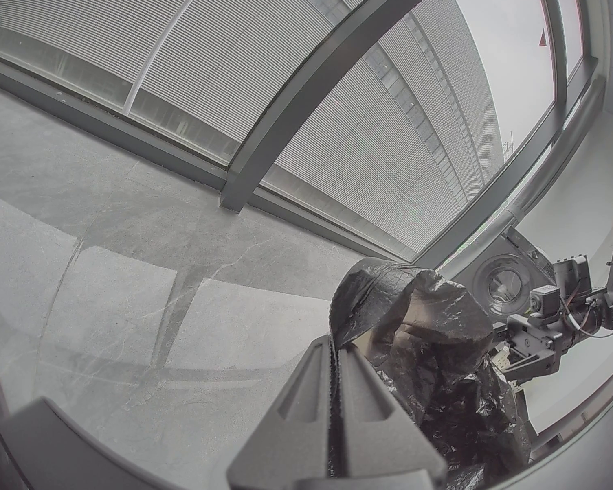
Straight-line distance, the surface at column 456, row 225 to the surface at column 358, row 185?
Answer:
About 37.8 inches.
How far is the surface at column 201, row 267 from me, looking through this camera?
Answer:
Maybe 15.7 inches.
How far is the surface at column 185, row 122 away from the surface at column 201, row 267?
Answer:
My estimate is 17.6 inches.
